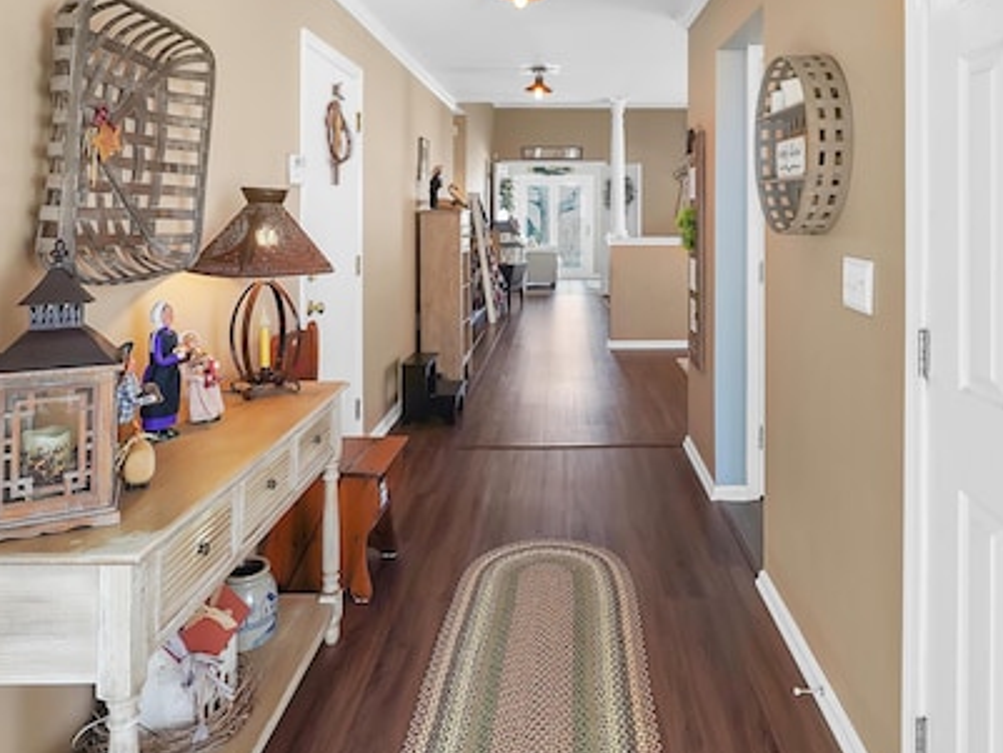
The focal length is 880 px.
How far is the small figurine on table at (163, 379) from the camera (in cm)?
215.6
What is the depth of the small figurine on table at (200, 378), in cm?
231.1
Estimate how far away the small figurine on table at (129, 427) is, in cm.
183.1
